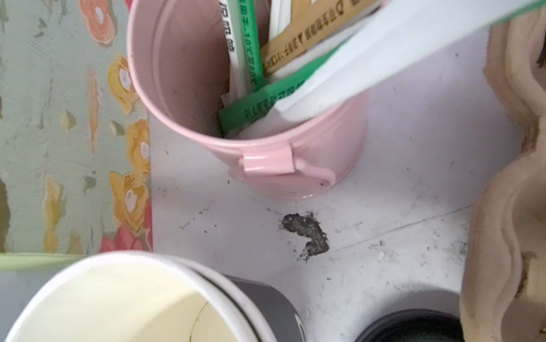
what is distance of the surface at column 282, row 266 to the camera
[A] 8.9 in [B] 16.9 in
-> A
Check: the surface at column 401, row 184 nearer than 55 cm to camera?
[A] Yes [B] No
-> A
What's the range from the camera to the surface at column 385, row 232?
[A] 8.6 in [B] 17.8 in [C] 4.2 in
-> A
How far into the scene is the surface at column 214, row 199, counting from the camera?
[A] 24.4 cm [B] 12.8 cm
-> A
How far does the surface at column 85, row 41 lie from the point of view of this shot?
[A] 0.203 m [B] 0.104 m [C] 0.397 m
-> A
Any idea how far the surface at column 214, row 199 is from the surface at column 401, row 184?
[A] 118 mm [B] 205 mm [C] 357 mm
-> A
